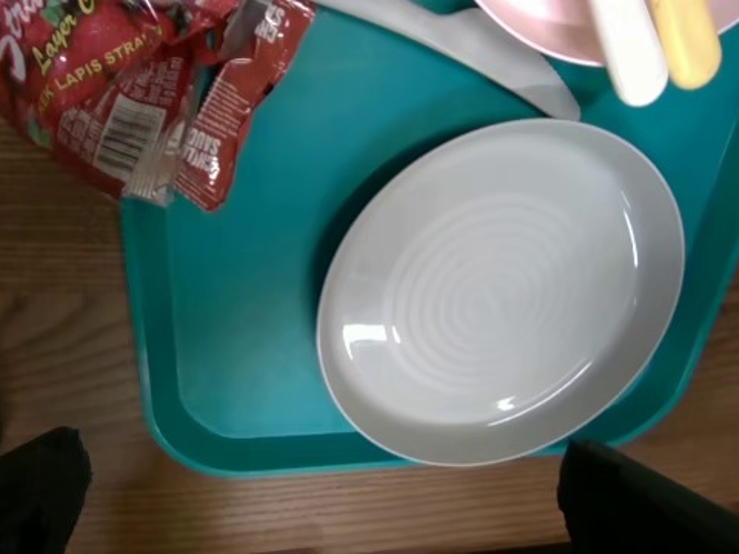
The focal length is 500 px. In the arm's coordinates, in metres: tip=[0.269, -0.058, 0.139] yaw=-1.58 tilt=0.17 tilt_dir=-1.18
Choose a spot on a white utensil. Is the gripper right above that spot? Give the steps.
White utensil: at (622, 48)
Going straight down, the gripper lands at: (273, 231)
Gap right in the picture ≈ 0.132 m
Gap up in the picture ≈ 0.078 m
Picture right, in the arm's axes = (cos(yaw), sin(yaw)) = (cos(-1.58), sin(-1.58)) = (-0.009, -1.000)
Picture up, in the arm's axes = (-sin(yaw), cos(yaw)) = (1.000, -0.009)
Move = gap right * picture right + gap up * picture up = 0.132 * (-0.009, -1.000) + 0.078 * (1.000, -0.009) = (0.077, -0.133) m
Goal = tip + move = (0.269, -0.058) + (0.077, -0.133) = (0.346, -0.191) m
Length of the move = sqrt(0.077^2 + (-0.133)^2) = 0.154 m
Lined up (within 0.02 m)? 0.154 >= 0.02, so no
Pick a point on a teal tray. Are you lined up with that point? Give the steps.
Teal tray: at (373, 100)
Going straight down, the gripper lands at: (273, 231)
Gap right in the picture ≈ 0.044 m
Gap up in the picture ≈ 0.056 m
Picture right, in the arm's axes = (cos(yaw), sin(yaw)) = (cos(-1.58), sin(-1.58)) = (-0.009, -1.000)
Picture up, in the arm's axes = (-sin(yaw), cos(yaw)) = (1.000, -0.009)
Move = gap right * picture right + gap up * picture up = 0.044 * (-0.009, -1.000) + 0.056 * (1.000, -0.009) = (0.056, -0.045) m
Goal = tip + move = (0.269, -0.058) + (0.056, -0.045) = (0.325, -0.103) m
Length of the move = sqrt(0.056^2 + (-0.045)^2) = 0.072 m
Lined up (within 0.02 m)? 0.072 >= 0.02, so no
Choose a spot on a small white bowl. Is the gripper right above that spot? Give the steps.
Small white bowl: at (499, 299)
Going straight down, the gripper lands at: (273, 231)
Gap right in the picture ≈ 0.116 m
Gap up in the picture ≈ -0.041 m
Picture right, in the arm's axes = (cos(yaw), sin(yaw)) = (cos(-1.58), sin(-1.58)) = (-0.009, -1.000)
Picture up, in the arm's axes = (-sin(yaw), cos(yaw)) = (1.000, -0.009)
Move = gap right * picture right + gap up * picture up = 0.116 * (-0.009, -1.000) + (-0.041) * (1.000, -0.009) = (-0.042, -0.116) m
Goal = tip + move = (0.269, -0.058) + (-0.042, -0.116) = (0.227, -0.174) m
Length of the move = sqrt((-0.042)^2 + (-0.116)^2) = 0.123 m
Lined up (within 0.02 m)? 0.123 >= 0.02, so no
